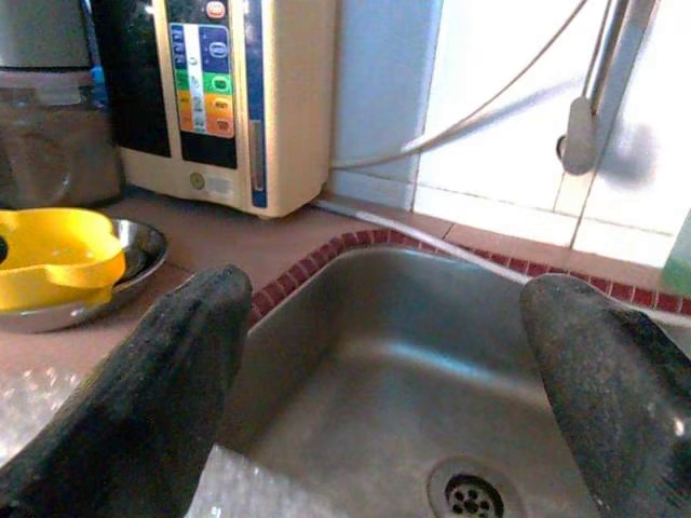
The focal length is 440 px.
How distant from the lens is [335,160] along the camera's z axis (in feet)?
1.850

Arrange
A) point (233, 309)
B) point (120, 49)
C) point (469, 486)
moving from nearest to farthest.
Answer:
point (233, 309), point (469, 486), point (120, 49)

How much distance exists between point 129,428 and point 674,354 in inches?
3.12

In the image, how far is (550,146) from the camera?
1.484 feet

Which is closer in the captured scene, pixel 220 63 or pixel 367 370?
pixel 220 63

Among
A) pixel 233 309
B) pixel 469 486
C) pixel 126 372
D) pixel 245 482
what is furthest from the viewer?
pixel 469 486

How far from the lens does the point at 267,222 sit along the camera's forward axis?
0.482m

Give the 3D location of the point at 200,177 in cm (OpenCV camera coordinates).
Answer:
(-15.0, -7.9, 45.7)

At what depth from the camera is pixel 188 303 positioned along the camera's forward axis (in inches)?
2.99

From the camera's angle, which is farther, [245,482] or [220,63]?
[220,63]

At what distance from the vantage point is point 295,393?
0.430 metres

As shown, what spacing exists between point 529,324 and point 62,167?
1.591 feet

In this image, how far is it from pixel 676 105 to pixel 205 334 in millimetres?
484

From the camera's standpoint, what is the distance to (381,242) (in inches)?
18.85

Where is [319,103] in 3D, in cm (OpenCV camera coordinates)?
(-2.5, -15.7, 45.5)

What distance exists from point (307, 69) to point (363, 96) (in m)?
0.118

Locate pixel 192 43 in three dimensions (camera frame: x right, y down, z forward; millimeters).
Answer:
(-139, -193, 400)

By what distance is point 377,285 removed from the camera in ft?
1.595

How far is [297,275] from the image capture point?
15.58 inches

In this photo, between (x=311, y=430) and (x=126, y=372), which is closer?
(x=126, y=372)

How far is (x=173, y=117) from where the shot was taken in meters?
0.441

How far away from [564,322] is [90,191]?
505 millimetres

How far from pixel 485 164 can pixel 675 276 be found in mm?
212
